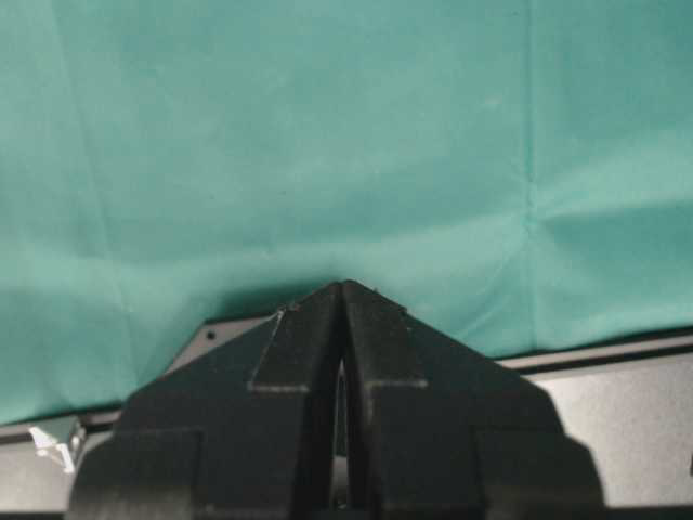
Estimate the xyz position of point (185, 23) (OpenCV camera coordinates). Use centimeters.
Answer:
(-7.9, -12.5, 35.5)

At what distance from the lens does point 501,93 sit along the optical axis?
38.9 cm

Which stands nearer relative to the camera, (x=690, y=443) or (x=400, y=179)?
(x=400, y=179)

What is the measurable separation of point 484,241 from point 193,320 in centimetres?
18.1

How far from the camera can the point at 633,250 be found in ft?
1.440

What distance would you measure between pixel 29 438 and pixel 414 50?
12.64 inches

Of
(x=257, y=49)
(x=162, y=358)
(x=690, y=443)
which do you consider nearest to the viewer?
(x=257, y=49)

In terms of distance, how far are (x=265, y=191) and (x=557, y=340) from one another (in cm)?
21.2

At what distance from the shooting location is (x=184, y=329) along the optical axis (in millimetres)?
421

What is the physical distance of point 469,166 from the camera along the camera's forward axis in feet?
1.324

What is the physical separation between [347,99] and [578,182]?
0.148m

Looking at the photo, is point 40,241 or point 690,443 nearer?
point 40,241

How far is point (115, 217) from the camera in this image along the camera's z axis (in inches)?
15.32

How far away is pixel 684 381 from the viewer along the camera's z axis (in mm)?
489

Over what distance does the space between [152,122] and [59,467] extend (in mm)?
229

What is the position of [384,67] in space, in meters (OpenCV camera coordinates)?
(0.023, -0.109, 0.376)

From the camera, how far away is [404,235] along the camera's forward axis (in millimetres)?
415

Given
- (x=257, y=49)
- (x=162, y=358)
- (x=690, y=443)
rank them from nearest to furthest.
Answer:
(x=257, y=49), (x=162, y=358), (x=690, y=443)

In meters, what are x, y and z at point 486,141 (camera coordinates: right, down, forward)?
(0.082, -0.074, 0.399)

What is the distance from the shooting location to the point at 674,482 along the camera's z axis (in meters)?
0.526

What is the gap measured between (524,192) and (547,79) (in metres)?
0.065

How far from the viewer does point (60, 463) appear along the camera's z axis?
1.455ft
